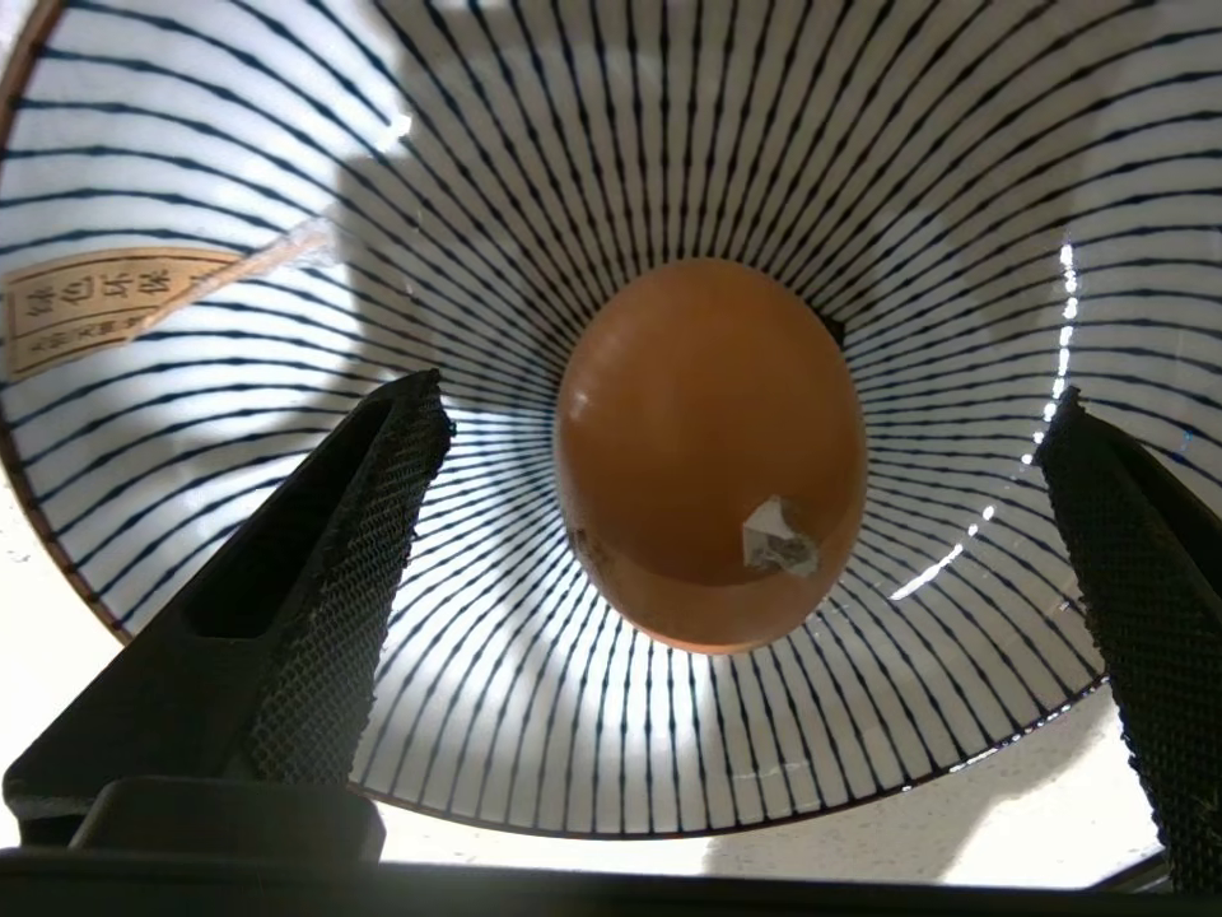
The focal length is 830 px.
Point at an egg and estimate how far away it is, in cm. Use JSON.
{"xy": [709, 451], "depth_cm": 9.7}
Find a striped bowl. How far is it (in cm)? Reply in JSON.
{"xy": [1186, 190], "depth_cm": 11.4}
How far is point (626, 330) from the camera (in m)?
0.100
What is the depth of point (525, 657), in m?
0.173
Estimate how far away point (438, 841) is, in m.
0.230
